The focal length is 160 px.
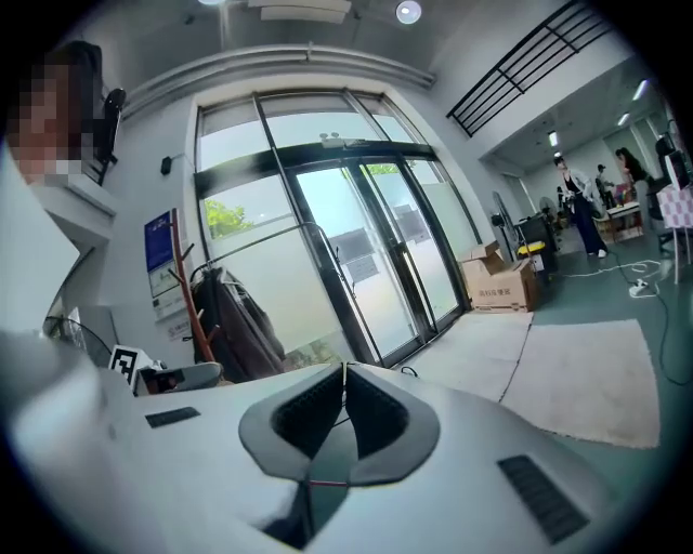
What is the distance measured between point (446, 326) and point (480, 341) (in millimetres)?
558

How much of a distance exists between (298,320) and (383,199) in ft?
5.169

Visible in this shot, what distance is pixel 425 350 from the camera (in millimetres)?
1588

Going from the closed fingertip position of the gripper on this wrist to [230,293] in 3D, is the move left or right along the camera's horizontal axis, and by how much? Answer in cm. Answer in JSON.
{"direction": "left", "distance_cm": 65.2}

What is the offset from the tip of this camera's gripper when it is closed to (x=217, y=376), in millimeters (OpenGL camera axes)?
(-186, -92, -78)

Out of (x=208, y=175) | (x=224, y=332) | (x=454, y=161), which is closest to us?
(x=224, y=332)

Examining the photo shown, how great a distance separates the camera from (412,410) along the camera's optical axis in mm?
61

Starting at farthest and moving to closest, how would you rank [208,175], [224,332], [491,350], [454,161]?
[454,161] → [208,175] → [491,350] → [224,332]

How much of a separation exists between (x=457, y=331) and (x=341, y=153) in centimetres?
252.1

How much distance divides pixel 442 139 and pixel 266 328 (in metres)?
3.624

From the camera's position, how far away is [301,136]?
1680 millimetres

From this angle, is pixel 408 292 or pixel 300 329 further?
pixel 408 292

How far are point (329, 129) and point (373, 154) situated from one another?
0.766 metres

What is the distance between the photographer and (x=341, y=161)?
1717mm

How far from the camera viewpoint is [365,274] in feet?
5.299

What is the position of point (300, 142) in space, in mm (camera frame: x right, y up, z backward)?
(-574, 1729, -1652)

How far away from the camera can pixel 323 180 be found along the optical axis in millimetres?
1657

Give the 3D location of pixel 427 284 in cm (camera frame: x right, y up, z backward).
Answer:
(96.6, -5.7, -182.0)

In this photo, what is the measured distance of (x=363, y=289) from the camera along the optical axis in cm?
158.8

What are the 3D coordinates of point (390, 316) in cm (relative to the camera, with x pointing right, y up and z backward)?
(46.4, -39.1, -164.9)

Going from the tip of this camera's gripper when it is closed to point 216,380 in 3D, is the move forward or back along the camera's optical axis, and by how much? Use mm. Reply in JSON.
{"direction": "forward", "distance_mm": 75}

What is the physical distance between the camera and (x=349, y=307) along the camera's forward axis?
147.5 centimetres

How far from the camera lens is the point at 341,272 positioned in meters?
1.133

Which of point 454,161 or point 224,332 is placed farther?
point 454,161

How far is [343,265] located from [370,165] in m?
1.425

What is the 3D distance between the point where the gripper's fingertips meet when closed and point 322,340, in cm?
144.5

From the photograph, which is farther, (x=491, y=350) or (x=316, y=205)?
(x=316, y=205)
